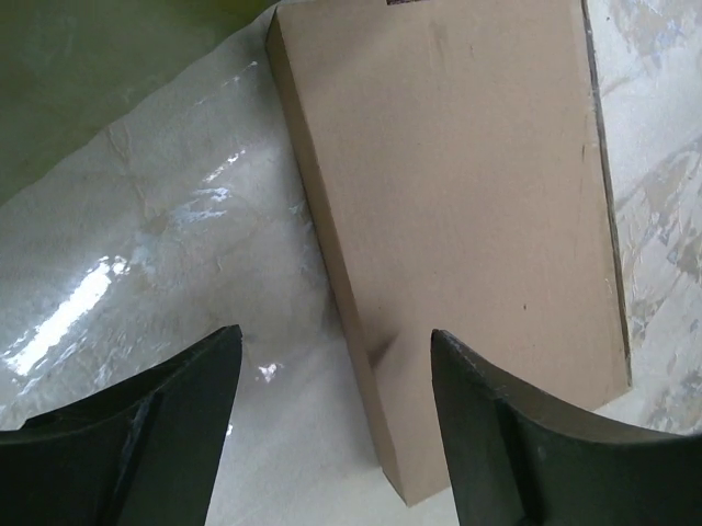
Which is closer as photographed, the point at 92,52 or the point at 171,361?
the point at 171,361

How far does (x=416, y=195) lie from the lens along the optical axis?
165 mm

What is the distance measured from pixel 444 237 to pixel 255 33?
4.36 inches

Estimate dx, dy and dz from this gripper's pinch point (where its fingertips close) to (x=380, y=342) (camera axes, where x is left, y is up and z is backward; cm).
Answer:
(-1.7, -0.5, -1.9)

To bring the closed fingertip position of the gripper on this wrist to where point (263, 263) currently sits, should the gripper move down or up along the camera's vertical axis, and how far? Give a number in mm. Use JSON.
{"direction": "up", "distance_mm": 26}

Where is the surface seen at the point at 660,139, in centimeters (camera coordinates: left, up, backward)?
(-17.8, 7.4, -24.8)

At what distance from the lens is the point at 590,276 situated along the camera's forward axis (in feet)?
0.650

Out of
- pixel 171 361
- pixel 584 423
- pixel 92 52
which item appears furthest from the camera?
pixel 92 52

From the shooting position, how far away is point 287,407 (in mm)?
191

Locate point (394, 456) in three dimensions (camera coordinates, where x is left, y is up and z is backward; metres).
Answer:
(-0.015, -0.078, -0.176)

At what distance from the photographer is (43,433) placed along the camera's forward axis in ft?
0.205

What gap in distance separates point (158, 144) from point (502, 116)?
0.446ft

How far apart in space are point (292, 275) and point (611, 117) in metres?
0.195

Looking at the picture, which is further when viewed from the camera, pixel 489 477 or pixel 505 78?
pixel 505 78

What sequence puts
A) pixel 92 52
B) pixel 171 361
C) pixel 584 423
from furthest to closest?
pixel 92 52
pixel 171 361
pixel 584 423

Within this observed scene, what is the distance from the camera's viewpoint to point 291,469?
195 millimetres

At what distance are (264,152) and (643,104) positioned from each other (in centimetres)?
21.5

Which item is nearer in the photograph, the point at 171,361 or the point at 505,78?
the point at 171,361

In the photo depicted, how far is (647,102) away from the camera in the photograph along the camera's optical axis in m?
0.241

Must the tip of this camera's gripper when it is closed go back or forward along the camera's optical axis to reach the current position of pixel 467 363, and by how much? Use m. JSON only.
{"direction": "back", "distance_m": 0.041}

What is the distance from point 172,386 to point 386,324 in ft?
0.298

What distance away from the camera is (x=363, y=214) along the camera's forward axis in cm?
15.9

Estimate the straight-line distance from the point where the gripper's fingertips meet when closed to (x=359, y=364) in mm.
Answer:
43

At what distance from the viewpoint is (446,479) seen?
185 millimetres

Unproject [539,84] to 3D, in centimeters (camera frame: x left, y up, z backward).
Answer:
(-7.5, 7.6, -17.6)

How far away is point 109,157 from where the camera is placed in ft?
0.514

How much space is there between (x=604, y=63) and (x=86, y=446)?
0.275 metres
